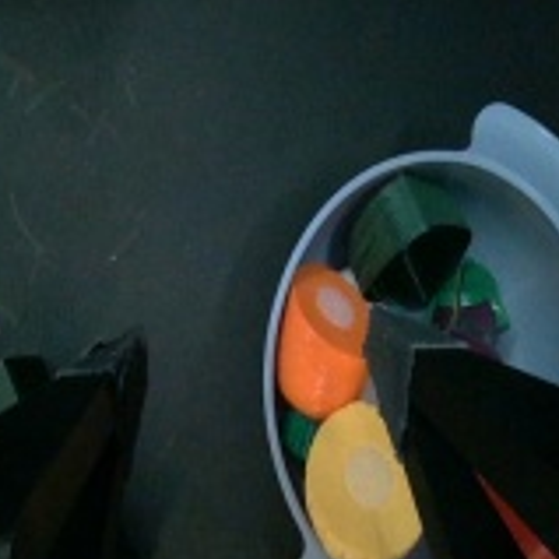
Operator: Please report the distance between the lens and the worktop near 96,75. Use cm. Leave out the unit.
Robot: 24.0
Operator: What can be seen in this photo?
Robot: A pale blue bowl, orange, yellow, green and purple toy-like pieces, dark gripper fingers, and a dark surface.
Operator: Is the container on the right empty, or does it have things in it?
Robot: It has several colourful objects in it, though part of its floor is still bare.
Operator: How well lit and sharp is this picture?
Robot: It is dim and rather soft, with dark shadows and little fine detail.
